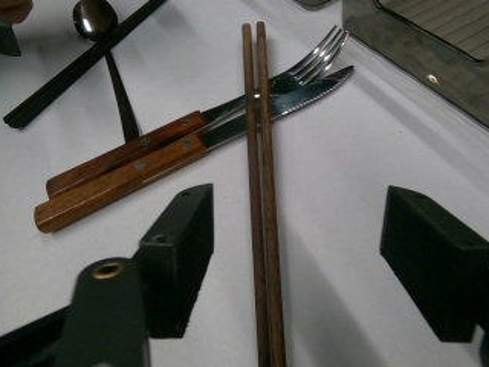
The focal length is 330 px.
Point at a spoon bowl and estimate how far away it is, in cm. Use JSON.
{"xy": [93, 19], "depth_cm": 27.4}
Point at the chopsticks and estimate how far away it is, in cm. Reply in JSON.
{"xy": [262, 190], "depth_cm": 17.6}
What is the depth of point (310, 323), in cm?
13.7
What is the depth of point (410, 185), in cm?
16.4
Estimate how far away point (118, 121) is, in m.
0.226
